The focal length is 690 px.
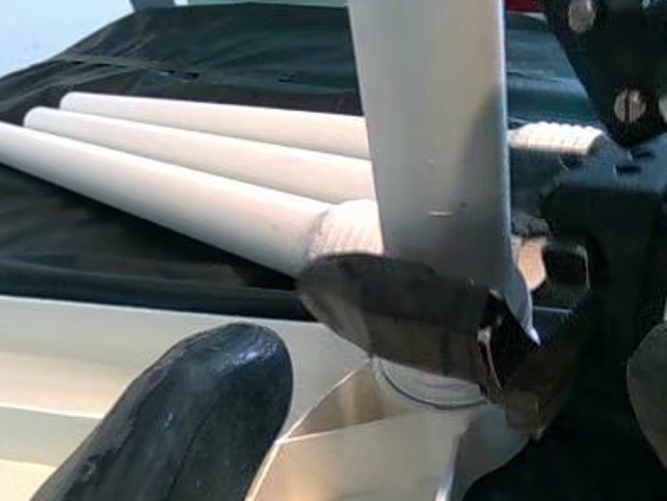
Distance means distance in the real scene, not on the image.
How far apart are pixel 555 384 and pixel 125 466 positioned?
120 mm

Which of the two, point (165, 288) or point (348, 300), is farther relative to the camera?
point (165, 288)

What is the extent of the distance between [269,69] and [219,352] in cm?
49.2

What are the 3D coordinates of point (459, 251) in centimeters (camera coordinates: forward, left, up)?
(17.7, -3.3, 0.0)

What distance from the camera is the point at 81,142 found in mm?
448

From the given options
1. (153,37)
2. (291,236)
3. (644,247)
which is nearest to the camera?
(644,247)

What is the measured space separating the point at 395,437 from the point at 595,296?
69 millimetres

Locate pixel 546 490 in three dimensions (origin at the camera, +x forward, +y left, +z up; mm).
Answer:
(194, -64, -72)

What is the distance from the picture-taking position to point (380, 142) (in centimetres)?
17.5

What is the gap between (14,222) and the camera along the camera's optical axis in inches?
17.08

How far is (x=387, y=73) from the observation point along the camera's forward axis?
16.4cm

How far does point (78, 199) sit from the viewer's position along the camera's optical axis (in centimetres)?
44.3

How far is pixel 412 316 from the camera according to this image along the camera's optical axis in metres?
0.159

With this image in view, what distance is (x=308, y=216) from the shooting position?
11.89 inches

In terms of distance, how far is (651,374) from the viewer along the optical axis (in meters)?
0.092

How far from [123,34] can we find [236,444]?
78.1 centimetres

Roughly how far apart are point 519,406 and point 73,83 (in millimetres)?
590

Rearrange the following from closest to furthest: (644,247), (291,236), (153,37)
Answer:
(644,247)
(291,236)
(153,37)

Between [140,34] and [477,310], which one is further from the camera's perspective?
[140,34]

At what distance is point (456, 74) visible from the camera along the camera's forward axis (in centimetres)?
15.8

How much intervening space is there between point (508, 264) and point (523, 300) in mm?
14

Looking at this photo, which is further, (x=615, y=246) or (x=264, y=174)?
(x=264, y=174)

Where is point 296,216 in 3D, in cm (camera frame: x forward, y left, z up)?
(30.5, 1.5, 1.5)
